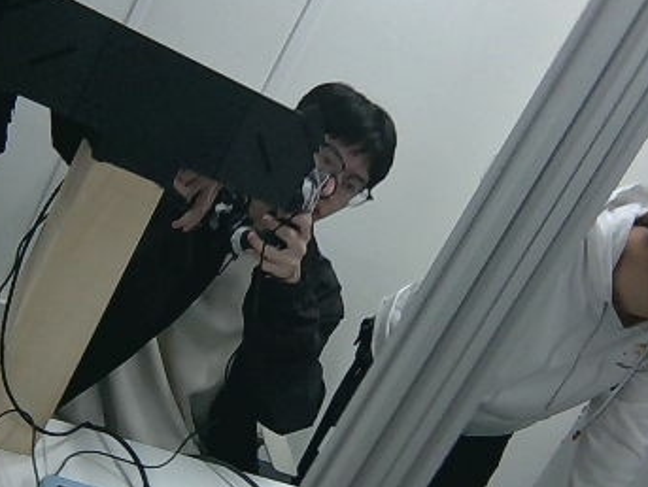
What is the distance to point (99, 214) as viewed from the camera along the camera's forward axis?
101.5 centimetres

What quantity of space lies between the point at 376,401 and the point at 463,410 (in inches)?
2.11

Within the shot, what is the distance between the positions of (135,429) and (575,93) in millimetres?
1062

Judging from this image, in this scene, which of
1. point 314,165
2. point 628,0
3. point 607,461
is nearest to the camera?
point 628,0

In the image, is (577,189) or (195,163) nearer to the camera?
(577,189)

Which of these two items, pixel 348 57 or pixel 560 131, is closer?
pixel 560 131

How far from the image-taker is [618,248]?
4.487 ft

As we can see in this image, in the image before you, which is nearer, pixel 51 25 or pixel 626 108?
pixel 626 108

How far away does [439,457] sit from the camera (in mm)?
521

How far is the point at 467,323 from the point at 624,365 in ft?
3.750

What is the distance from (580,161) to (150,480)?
0.882 meters

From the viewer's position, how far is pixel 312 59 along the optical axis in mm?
2329

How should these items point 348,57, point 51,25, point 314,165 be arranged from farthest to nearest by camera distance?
point 348,57
point 314,165
point 51,25

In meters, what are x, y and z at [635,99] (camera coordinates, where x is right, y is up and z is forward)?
(0.165, 0.077, 0.477)

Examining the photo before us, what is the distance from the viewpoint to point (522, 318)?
51.3cm

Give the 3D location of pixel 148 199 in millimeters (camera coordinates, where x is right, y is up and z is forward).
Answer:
(-208, 53, 1030)

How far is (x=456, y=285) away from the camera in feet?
1.601

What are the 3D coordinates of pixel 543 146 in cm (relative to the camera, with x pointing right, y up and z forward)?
(11.6, 5.2, 47.6)

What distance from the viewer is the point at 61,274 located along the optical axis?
1025 millimetres

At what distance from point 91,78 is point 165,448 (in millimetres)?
652

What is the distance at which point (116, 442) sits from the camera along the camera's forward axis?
1.232 metres

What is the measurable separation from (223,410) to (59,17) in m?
0.731

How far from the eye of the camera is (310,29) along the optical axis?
2.294 m
